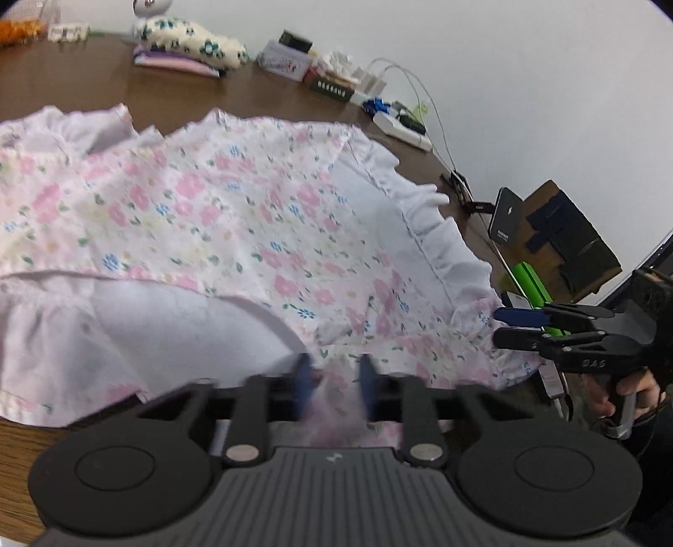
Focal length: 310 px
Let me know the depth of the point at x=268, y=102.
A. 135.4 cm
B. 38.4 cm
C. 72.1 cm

B

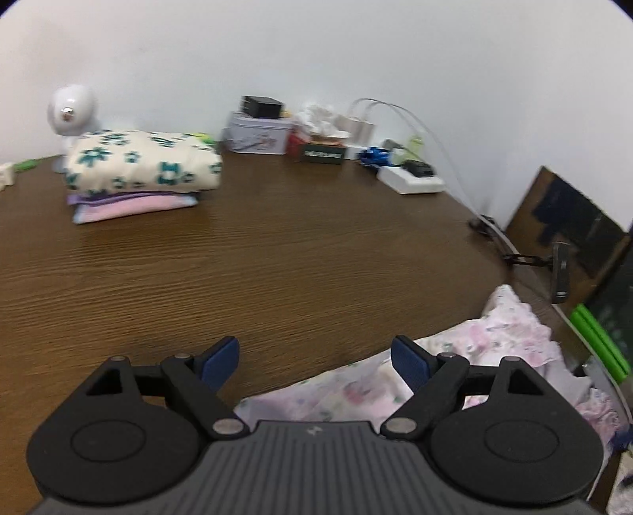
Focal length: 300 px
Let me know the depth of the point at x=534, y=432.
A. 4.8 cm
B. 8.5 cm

A

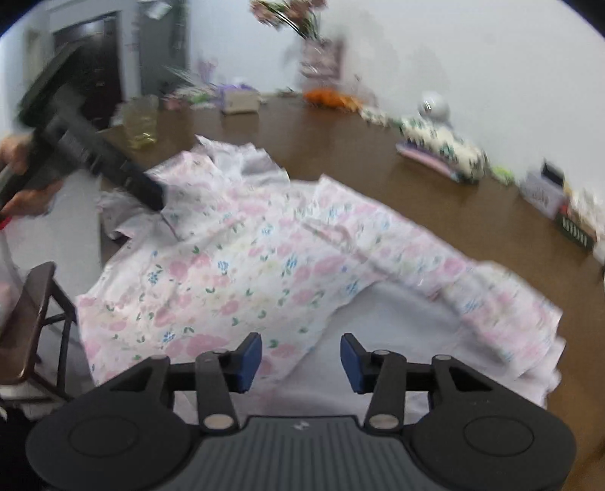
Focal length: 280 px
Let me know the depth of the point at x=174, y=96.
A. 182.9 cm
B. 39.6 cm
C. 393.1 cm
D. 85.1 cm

A

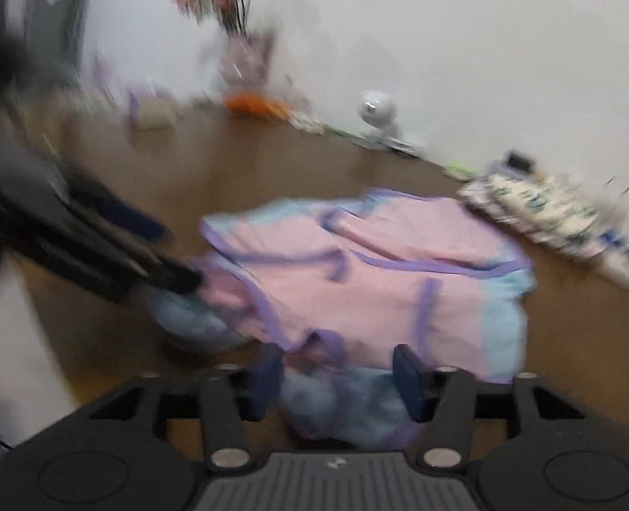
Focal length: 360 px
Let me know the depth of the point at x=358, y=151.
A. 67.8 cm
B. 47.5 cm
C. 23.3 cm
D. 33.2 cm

A

